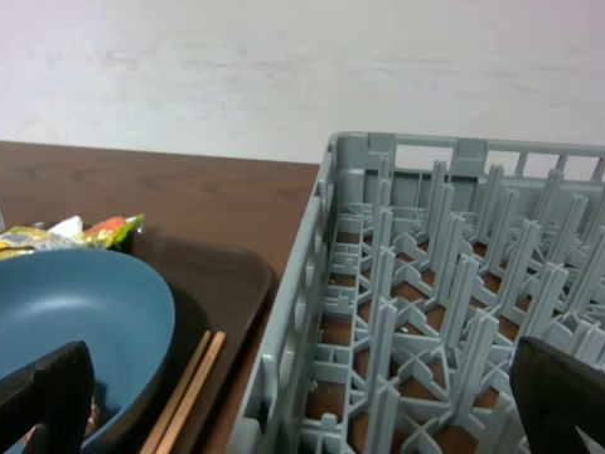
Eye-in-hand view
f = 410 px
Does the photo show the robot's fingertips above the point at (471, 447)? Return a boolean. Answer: True.
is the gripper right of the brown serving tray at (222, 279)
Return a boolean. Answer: True
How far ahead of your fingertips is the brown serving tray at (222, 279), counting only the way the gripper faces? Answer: I'd say 25.5cm.
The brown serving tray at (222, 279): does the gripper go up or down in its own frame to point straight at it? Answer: Move down.
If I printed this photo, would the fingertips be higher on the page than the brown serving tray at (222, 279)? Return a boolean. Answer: False.
